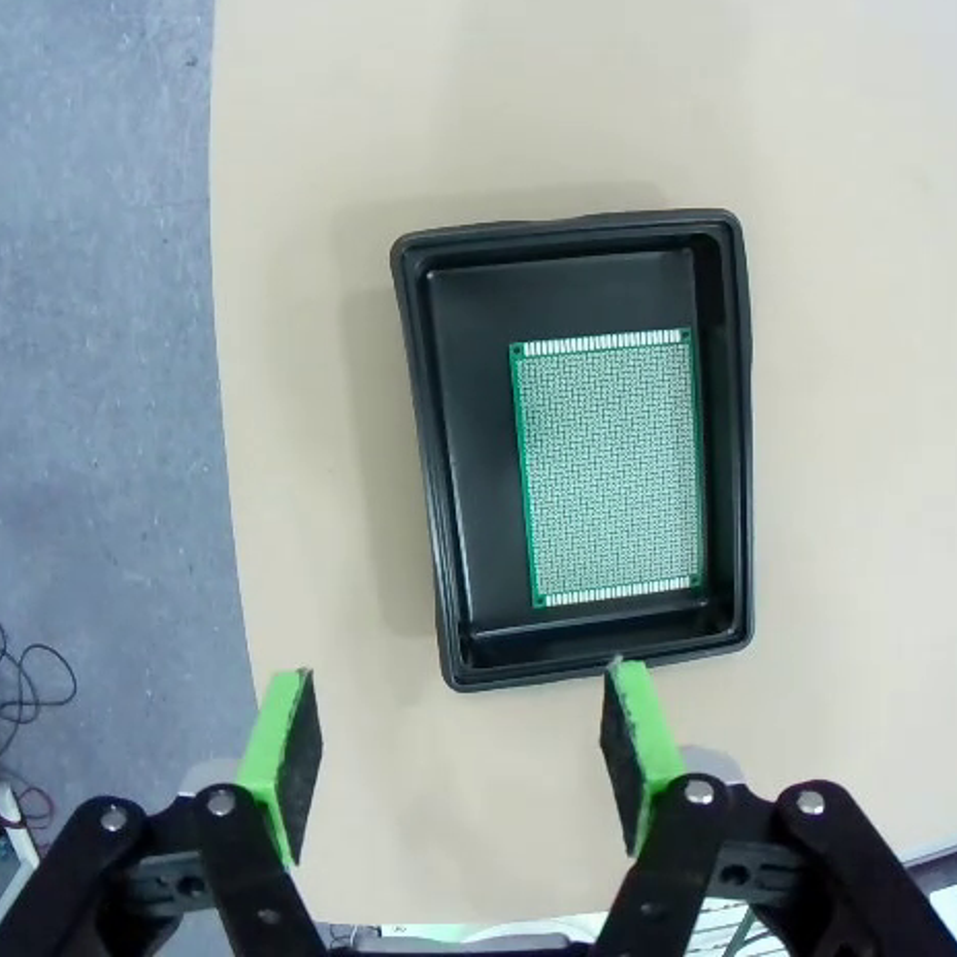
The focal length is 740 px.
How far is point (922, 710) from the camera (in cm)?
36.3
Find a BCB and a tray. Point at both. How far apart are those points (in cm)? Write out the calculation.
BCB: pixel (607, 471), depth ≈ 31.9 cm
Tray: pixel (471, 463), depth ≈ 31.6 cm
Difference across the image ≈ 5.9 cm
Depth difference = 31.9 - 31.6 = 0.3 cm
Distance = sqrt(difference across the image^2 + depth difference^2) = sqrt(5.9^2 + 0.3^2) = 5.9 cm
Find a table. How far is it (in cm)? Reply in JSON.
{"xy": [916, 277], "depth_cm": 30.5}
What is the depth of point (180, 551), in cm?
123.7
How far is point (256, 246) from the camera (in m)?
0.29
